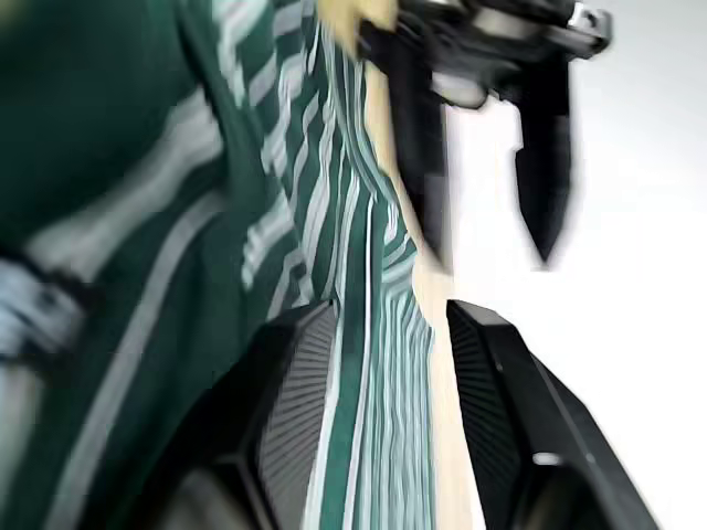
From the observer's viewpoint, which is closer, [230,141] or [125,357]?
[125,357]

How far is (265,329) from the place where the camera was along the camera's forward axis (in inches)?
3.10

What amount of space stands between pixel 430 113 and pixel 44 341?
12.7 cm

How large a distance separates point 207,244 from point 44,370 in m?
0.053

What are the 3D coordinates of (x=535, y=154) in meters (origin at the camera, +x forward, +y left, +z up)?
(0.145, -0.074, 0.057)

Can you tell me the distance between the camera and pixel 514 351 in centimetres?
6.8

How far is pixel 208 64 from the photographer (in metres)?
0.116

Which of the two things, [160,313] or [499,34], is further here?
[499,34]

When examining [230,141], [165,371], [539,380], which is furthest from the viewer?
[230,141]

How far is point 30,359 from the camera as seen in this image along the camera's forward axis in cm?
6.5

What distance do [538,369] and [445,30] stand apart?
5.01 inches

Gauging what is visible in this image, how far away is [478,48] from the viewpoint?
0.431 feet

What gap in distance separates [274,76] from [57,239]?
12.8cm

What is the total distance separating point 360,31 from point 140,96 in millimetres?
81

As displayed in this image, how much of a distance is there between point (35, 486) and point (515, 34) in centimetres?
18.9

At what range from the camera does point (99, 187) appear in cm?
8.1

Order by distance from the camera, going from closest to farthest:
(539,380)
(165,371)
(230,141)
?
(539,380) → (165,371) → (230,141)

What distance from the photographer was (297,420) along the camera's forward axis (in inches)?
2.68

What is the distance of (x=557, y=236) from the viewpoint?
14.5 centimetres

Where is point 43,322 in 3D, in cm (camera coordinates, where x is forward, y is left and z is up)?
(6.8, 6.5, -0.8)

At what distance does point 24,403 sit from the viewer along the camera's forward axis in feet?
0.206

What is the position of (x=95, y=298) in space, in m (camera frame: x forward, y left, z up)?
(0.078, 0.062, -0.003)

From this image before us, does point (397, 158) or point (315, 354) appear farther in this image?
point (397, 158)
